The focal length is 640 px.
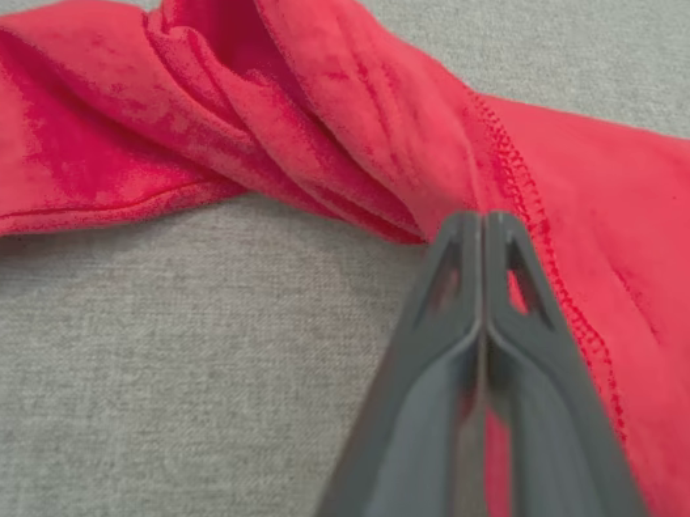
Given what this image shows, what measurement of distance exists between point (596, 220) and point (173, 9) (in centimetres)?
11.5

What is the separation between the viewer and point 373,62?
5.76 inches

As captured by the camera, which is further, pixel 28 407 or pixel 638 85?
pixel 638 85

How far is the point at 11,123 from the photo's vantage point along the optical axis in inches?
6.03

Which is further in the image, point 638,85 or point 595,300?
point 638,85

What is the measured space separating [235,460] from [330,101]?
8.1 centimetres

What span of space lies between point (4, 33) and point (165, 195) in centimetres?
5.0

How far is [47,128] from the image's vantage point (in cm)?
15.7

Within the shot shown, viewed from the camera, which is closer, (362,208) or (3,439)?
(3,439)

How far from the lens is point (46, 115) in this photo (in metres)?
0.158

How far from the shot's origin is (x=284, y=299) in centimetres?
16.7

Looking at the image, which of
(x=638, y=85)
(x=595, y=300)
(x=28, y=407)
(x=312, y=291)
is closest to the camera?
(x=595, y=300)

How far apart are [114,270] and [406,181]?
7.6 cm

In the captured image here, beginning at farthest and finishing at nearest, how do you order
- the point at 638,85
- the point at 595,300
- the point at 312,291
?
the point at 638,85 → the point at 312,291 → the point at 595,300

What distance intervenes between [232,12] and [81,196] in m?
0.058

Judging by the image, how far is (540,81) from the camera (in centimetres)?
23.3

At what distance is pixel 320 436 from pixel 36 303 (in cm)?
7.2

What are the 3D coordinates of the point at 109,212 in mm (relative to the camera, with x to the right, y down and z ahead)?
(-54, -11, 161)

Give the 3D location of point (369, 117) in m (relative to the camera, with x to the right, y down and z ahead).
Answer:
(0.006, -0.032, 0.144)

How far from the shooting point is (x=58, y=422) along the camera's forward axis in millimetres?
146

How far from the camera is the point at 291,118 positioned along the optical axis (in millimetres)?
159

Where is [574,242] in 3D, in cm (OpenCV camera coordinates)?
(5.0, -0.3, 13.4)

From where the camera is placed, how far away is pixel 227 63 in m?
0.168
